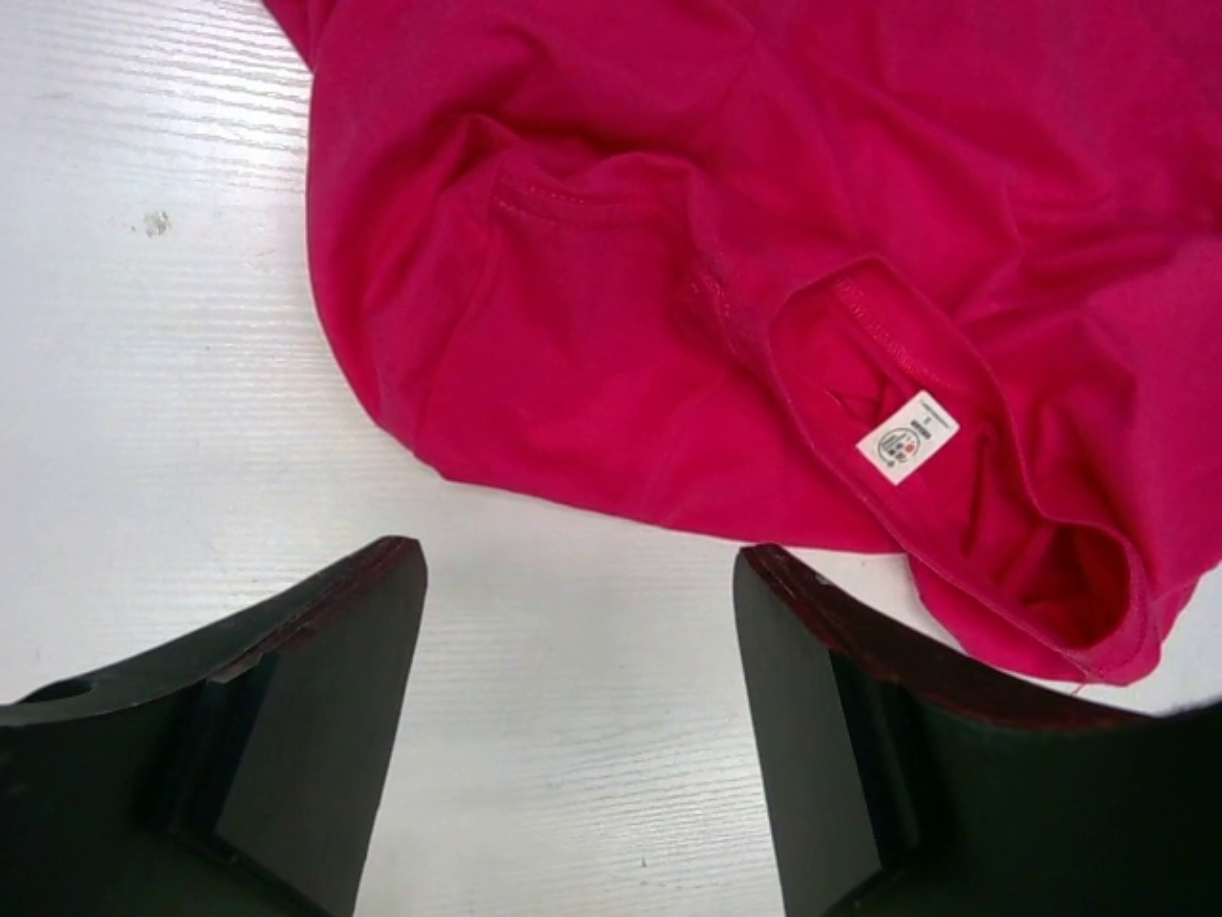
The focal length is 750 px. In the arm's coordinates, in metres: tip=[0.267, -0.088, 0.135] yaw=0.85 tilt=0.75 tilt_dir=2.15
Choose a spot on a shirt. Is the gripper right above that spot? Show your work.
Shirt: at (764, 251)
Spot straight below the gripper: (512, 474)
Gap right in the picture ≈ 0.077 m
Gap up in the picture ≈ 0.070 m
Picture right, in the arm's axes = (cos(yaw), sin(yaw)) = (cos(0.85), sin(0.85)) = (0.660, 0.751)
Picture up, in the arm's axes = (-sin(yaw), cos(yaw)) = (-0.751, 0.660)
Move = gap right * picture right + gap up * picture up = 0.077 * (0.660, 0.751) + 0.070 * (-0.751, 0.660) = (-0.002, 0.104) m
New position = tip + move = (0.267, -0.088) + (-0.002, 0.104) = (0.265, 0.016) m
Length of the move = sqrt((-0.002)^2 + 0.104^2) = 0.104 m
Lined up (within 0.02 m)? 0.104 >= 0.02, so no
